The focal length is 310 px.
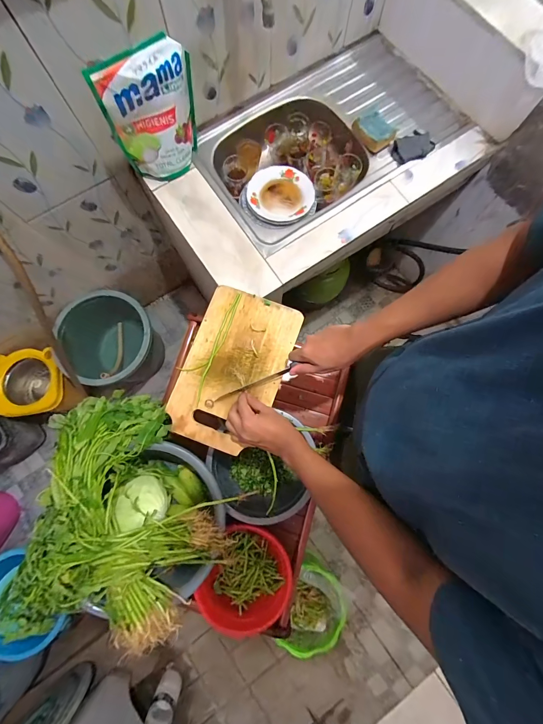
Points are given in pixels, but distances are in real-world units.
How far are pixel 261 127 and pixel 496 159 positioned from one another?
0.631 m

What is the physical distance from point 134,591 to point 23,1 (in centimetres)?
96.9

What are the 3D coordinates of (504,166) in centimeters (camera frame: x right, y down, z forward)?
(61.5, -51.8, 81.7)

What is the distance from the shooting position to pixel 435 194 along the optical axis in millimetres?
831

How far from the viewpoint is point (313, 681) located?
118.1cm

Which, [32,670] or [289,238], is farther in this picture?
[32,670]

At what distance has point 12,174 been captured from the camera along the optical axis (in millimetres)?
668

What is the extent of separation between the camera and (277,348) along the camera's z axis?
587 mm

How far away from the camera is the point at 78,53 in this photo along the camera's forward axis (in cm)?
56.2

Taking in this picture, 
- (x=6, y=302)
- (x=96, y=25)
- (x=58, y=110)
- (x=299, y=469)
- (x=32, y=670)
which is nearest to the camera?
(x=299, y=469)

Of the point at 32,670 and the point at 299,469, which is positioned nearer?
the point at 299,469

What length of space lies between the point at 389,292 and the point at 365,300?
0.119 metres

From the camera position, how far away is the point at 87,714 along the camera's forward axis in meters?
0.909

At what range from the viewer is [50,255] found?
896 millimetres

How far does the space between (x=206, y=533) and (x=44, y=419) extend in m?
1.085

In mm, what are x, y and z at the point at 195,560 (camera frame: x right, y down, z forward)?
(-140, 363, 564)

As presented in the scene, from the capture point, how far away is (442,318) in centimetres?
41.0

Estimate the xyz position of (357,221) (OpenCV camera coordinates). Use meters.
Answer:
(0.214, -0.350, 0.770)

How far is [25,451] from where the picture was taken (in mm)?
1180

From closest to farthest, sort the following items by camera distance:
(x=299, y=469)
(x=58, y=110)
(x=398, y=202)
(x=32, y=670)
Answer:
(x=299, y=469) → (x=58, y=110) → (x=398, y=202) → (x=32, y=670)

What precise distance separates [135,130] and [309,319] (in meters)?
0.919

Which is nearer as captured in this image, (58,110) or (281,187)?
(58,110)

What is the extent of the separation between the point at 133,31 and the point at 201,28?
139 mm
